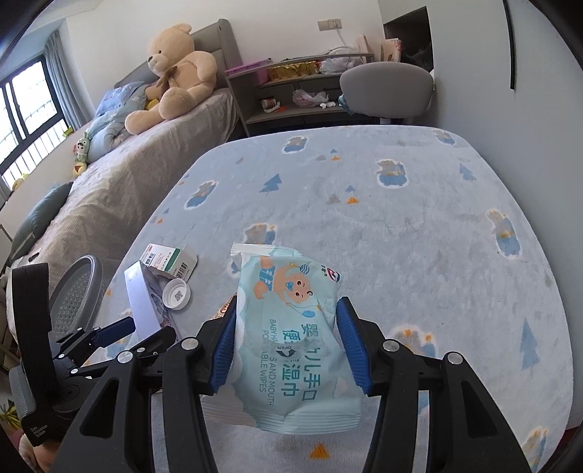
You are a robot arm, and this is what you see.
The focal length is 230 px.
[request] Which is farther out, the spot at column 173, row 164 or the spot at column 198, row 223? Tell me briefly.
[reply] The spot at column 173, row 164 is farther.
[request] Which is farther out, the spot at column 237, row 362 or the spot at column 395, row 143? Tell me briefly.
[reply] The spot at column 395, row 143 is farther.
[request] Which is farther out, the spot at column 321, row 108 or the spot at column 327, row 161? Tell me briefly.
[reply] The spot at column 321, row 108 is farther.
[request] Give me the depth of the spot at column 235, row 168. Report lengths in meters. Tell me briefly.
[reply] 0.456 m or so.
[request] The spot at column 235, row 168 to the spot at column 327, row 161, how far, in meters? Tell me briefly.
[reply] That's roughly 0.194 m.
